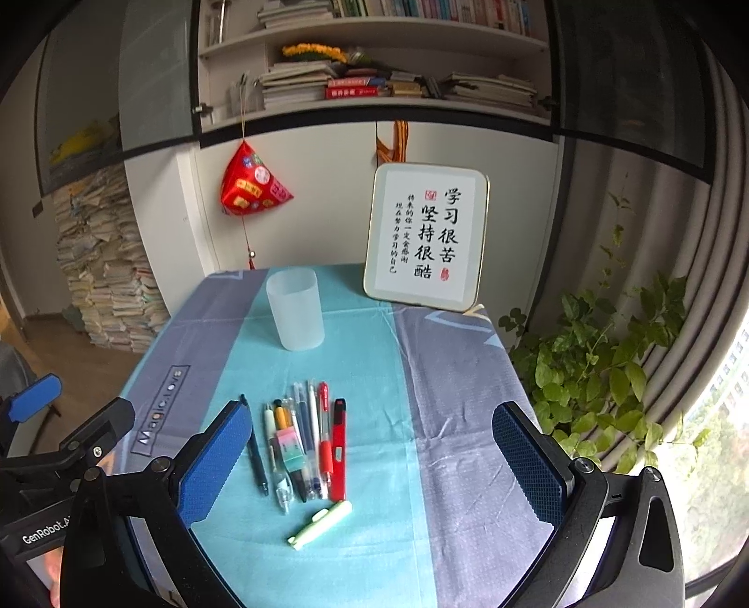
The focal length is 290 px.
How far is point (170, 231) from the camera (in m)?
0.693
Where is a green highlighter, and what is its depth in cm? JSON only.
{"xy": [321, 524], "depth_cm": 20.5}
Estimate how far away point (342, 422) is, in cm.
29.9
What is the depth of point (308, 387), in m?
0.344
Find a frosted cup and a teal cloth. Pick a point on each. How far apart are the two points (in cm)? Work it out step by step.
Frosted cup: pixel (296, 311), depth ≈ 36.3 cm
Teal cloth: pixel (365, 356), depth ≈ 39.3 cm
Gap in the image plane ≈ 10.7 cm
Depth gap = 39.3 - 36.3 = 3.0 cm
Total distance = √(gap in the image plane² + depth gap²) = √(10.7² + 3.0²) = 11.1 cm
